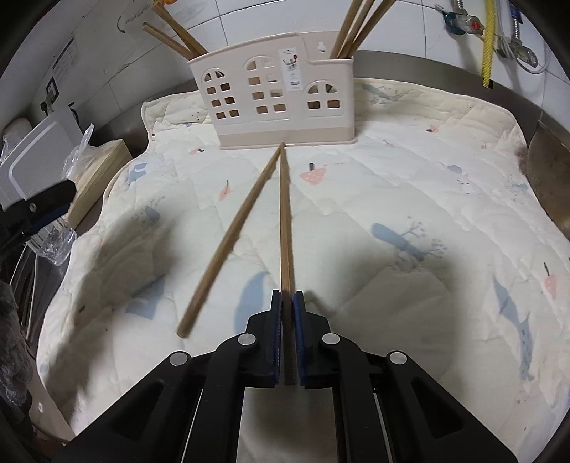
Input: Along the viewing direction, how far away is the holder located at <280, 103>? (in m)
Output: 0.213
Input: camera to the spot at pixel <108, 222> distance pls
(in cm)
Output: 23.8
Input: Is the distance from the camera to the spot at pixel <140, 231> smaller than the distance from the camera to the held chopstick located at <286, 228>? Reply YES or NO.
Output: NO
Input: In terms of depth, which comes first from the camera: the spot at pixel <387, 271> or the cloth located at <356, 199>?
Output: spot at pixel <387, 271>
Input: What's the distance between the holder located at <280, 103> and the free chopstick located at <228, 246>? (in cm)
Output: 17.1
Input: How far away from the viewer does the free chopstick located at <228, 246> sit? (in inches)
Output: 6.6
